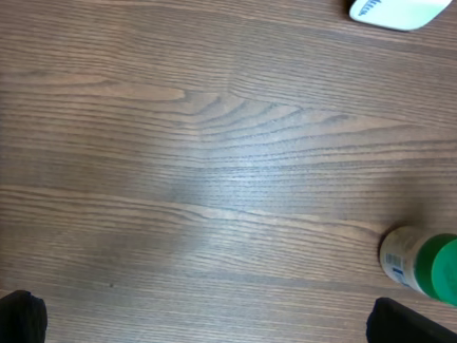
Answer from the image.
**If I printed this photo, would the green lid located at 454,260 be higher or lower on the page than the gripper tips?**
Higher

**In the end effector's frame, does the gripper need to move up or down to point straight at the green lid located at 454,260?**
Down

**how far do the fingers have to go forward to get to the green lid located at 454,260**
Approx. 6.5 inches

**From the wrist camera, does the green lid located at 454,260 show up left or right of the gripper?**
Right

